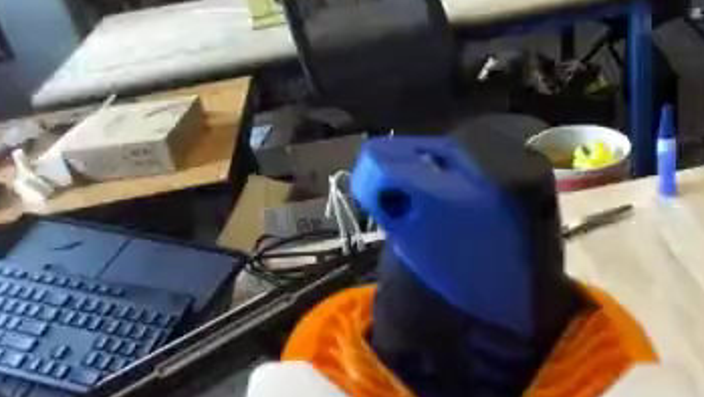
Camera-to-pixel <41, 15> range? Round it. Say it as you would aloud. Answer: two hundred seventy-eight centimetres
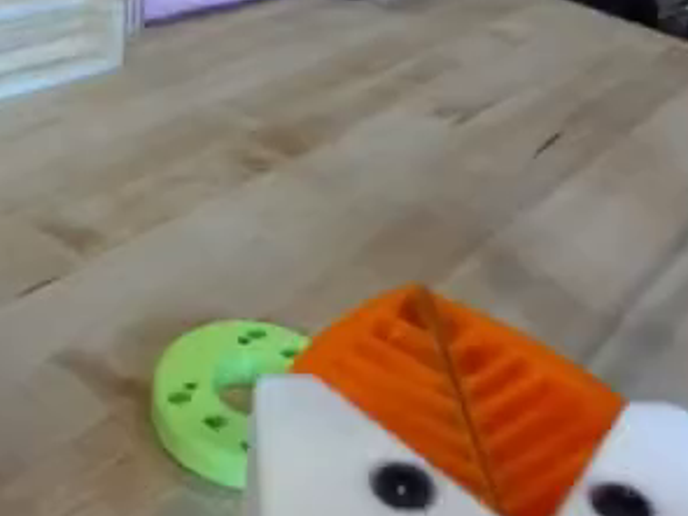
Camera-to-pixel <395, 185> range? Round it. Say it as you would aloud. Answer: fifty-eight centimetres
